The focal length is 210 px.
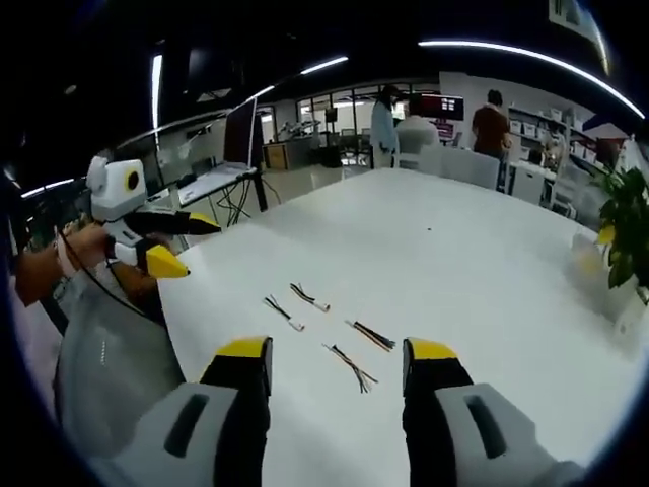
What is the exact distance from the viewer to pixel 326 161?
15.331 feet

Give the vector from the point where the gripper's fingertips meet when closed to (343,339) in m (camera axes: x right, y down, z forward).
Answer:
(0.005, 0.073, 0.151)

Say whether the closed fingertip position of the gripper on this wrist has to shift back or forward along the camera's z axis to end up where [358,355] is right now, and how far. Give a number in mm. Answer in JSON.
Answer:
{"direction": "forward", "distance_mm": 126}

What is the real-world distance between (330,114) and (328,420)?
200.79 inches

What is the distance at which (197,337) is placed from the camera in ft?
0.929

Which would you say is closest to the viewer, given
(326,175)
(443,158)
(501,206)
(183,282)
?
(183,282)

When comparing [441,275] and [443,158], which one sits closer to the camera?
[441,275]

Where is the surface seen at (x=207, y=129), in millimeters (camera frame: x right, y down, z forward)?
(-3337, -3173, 4420)

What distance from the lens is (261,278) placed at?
0.408 metres

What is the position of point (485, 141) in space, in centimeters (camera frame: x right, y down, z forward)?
(185.0, -126.8, 184.4)

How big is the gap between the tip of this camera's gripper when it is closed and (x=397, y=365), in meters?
0.158

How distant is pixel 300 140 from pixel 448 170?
14.648 ft

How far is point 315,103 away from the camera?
16.768ft

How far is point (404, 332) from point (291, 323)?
168mm

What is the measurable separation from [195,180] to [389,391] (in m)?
0.925

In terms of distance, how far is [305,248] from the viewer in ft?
1.608

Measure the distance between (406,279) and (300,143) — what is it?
5.039 metres

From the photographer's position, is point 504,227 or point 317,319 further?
point 504,227

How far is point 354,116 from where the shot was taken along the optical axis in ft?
15.682

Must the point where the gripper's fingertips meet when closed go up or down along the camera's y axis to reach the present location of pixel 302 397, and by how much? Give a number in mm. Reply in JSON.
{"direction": "down", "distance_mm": 123}

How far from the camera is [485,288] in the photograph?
1.033 ft

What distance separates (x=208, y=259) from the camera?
487mm

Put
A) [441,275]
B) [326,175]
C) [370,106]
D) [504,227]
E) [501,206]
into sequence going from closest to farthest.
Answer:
1. [441,275]
2. [504,227]
3. [501,206]
4. [326,175]
5. [370,106]

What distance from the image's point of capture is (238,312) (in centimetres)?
33.2

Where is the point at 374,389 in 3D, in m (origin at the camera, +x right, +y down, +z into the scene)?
(0.051, 0.168, 0.210)

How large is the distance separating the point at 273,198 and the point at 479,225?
300.6cm

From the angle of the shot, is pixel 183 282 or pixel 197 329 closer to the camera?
pixel 197 329
